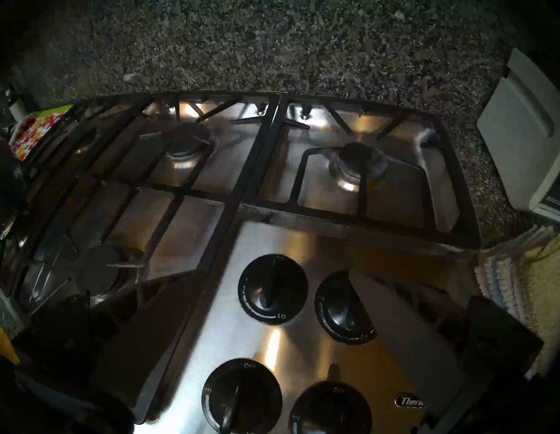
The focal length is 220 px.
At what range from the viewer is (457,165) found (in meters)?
0.250

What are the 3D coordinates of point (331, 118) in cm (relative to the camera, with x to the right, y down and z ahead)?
(9.0, -15.7, 33.6)

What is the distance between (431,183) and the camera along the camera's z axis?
25.9 cm

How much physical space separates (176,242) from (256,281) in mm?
129

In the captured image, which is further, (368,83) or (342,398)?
(368,83)

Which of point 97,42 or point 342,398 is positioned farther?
point 97,42

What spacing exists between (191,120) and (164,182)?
0.548 feet

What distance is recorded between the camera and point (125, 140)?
358mm

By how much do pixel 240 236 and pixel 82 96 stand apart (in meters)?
0.762

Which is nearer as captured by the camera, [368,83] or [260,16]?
[260,16]

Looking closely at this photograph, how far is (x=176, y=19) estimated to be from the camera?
330mm

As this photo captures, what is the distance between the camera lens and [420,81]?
32.9cm

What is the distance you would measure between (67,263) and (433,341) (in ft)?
1.140

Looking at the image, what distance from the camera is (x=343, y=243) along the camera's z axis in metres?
0.228

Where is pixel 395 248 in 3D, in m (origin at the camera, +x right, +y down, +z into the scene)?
(0.129, 0.037, 0.219)

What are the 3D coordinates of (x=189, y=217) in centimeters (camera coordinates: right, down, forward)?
(-11.9, 0.4, 28.9)

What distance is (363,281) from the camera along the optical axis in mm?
97

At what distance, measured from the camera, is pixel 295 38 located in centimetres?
33.1

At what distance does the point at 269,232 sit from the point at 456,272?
8.21 inches

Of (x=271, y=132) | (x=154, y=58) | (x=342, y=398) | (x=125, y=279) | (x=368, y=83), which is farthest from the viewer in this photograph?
(x=154, y=58)

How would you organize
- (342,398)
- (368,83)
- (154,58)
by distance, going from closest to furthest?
1. (342,398)
2. (368,83)
3. (154,58)

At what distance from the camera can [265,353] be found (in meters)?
0.177

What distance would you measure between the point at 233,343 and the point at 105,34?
663 millimetres
